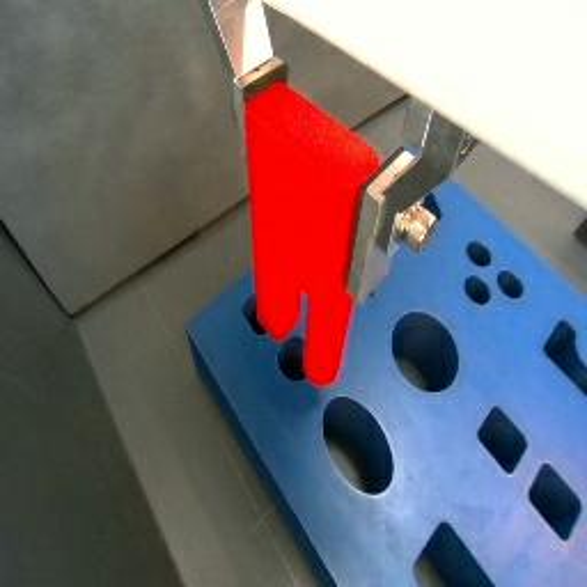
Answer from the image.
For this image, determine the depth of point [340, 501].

The camera is 187 millimetres from point [340, 501].

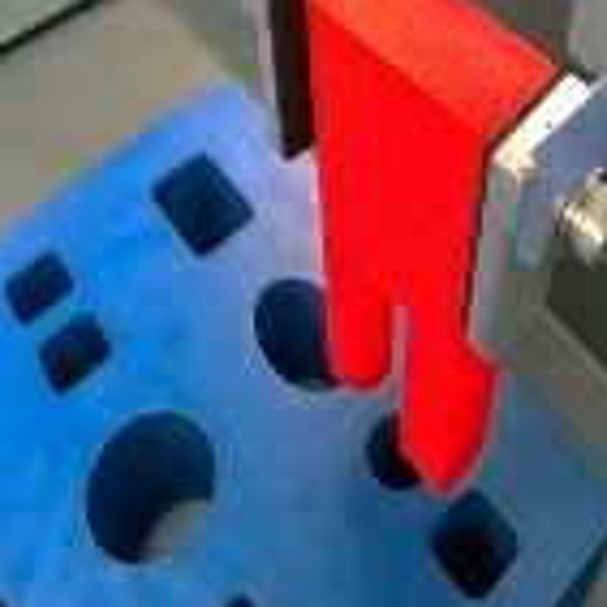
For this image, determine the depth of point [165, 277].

The camera is 269 millimetres from point [165, 277].

